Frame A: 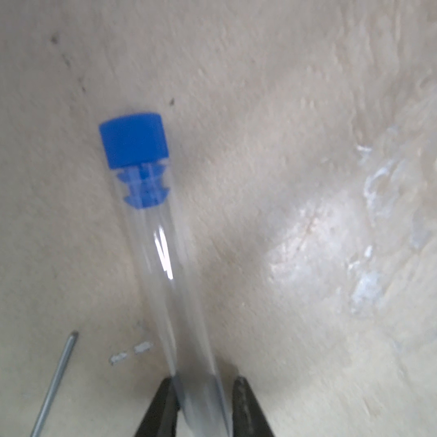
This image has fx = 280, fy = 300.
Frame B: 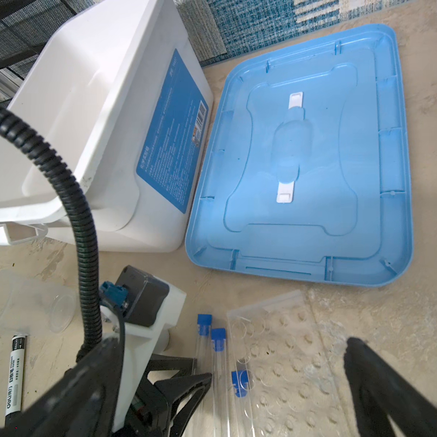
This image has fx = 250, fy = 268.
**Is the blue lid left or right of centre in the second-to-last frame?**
left

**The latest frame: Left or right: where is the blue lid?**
right

